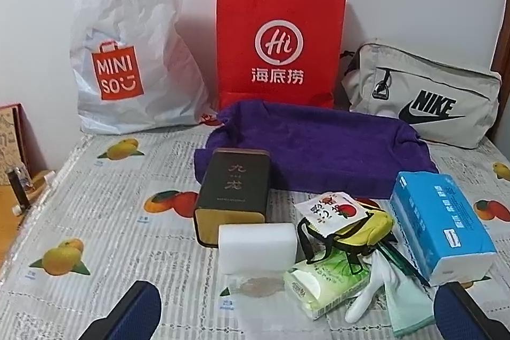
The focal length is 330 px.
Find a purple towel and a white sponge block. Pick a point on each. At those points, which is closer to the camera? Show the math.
Purple towel: pixel (314, 145), depth ≈ 56.6 cm
White sponge block: pixel (257, 253), depth ≈ 32.8 cm
Comparison: 32.8 < 56.6
Closer to the camera: white sponge block
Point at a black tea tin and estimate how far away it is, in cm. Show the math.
Position in the image: (234, 196)
Opposite edges: (197, 195), (267, 203)
Size in the image = sqrt((267 - 197)^2 + (203 - 195)^2) = 70 px
Physical size ≈ 7.9 cm
Distance from the camera = focal length * physical size / size in the image = 330 * 7.9 / 70 = 37.2 cm
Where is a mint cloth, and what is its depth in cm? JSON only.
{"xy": [410, 308], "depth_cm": 30.7}
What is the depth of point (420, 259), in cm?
37.0
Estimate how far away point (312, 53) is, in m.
0.558
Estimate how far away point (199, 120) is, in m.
0.590
